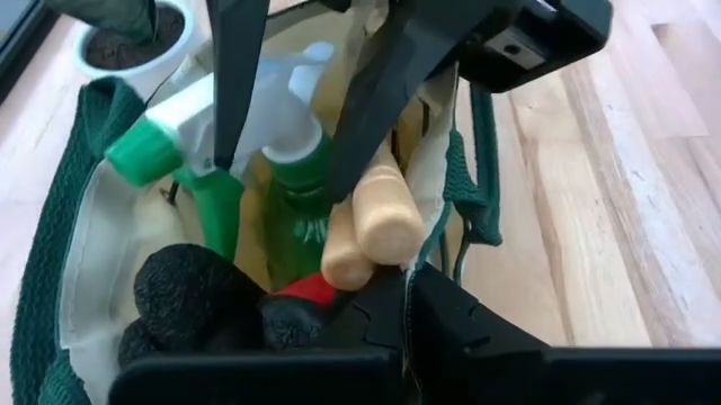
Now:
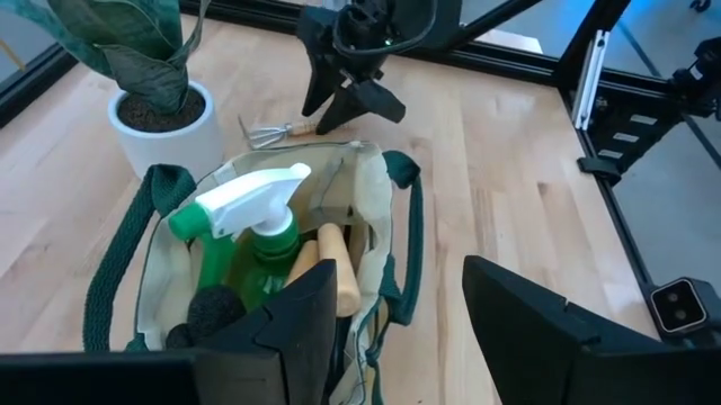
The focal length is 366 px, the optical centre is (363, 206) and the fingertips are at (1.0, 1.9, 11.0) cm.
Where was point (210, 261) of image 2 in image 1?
[205, 213]
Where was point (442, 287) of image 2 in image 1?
[539, 189]
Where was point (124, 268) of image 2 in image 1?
[67, 249]
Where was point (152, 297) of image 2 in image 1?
[97, 284]
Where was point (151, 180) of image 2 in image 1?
[83, 108]
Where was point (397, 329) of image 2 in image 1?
[483, 251]
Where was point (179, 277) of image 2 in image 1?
[153, 244]
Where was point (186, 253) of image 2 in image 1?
[166, 208]
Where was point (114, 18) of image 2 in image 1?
out of view
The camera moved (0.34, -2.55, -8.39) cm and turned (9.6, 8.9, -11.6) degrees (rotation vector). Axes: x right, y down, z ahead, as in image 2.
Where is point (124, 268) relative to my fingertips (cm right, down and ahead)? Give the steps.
Same point in image 1: (67, 249)
Lens distortion: small
Without the rotation = (67, 249) rotated by (-9.6, -8.9, 11.6) degrees = (-60, 246)
Parallax in x = -60 - 124 = -184 px
Pixels from centre = -60 - 363 = -423 px
Depth = (focal length · move right - pixels from centre · move ahead) / parallax = (366 · 0.34 - (-423) · (-8.39)) / (-184) = (124.44 - 3548.97) / (-184) = -3424.53 / (-184) = 18.6 cm
Right of the camera ≈ -12.3 cm
Down from the camera ≈ 3.2 cm
From the fingertips = (right, down, depth) - fingertips = (-12.3, 3.2, 18.6) - (1.0, 1.9, 11.0) = (-13.3, 1.3, 7.6) cm
Is that point where the fingertips would close? no
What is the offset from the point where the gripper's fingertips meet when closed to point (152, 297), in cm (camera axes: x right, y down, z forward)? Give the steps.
Same point in image 1: (97, 284)
Lens distortion: small
Without the rotation = (97, 284) rotated by (-9.6, -8.9, 11.6) degrees = (-36, 294)
Parallax in x = -36 - 152 = -188 px
Pixels from centre = -36 - 363 = -399 px
Depth = (focal length · move right - pixels from centre · move ahead) / parallax = (366 · 0.34 - (-399) · (-8.39)) / (-188) = (124.44 - 3347.61) / (-188) = -3223.17 / (-188) = 17.1 cm
Right of the camera = (x - centre x) · depth / focal length = (152 - 363) · 17.1 / 366 = -9.9 cm
Down from the camera = (y - centre y) · depth / focal length = (297 - 206) · 17.1 / 366 = 4.3 cm
From the fingertips = (right, down, depth) - fingertips = (-9.9, 4.3, 17.1) - (1.0, 1.9, 11.0) = (-10.9, 2.4, 6.1) cm
Is that point where the fingertips would close? no
